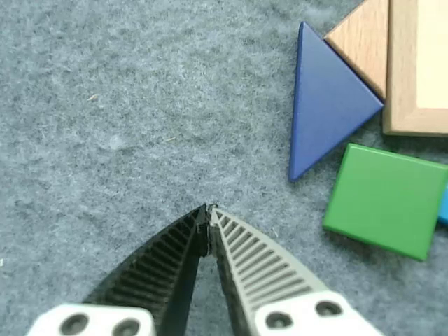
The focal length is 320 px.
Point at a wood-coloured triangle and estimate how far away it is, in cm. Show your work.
Location: (363, 42)
Endpoints: (332, 47), (386, 49)
Span in the image = sqrt((386 - 332)^2 + (49 - 47)^2) = 54 px
Real span ≈ 2.0 cm
Distance = focal length * real span / span in the image = 320 * 2.0 / 54 = 11.9 cm
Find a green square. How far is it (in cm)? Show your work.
Location: (385, 199)
Endpoints: (376, 244), (405, 155)
Span in the image = sqrt((405 - 376)^2 + (244 - 155)^2) = 94 px
Real span ≈ 3.4 cm
Distance = focal length * real span / span in the image = 320 * 3.4 / 94 = 11.6 cm
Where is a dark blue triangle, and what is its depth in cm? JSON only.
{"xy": [321, 111], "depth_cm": 12.4}
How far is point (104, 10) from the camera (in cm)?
14.5
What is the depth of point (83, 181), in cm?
14.0
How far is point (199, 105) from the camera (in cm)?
13.7
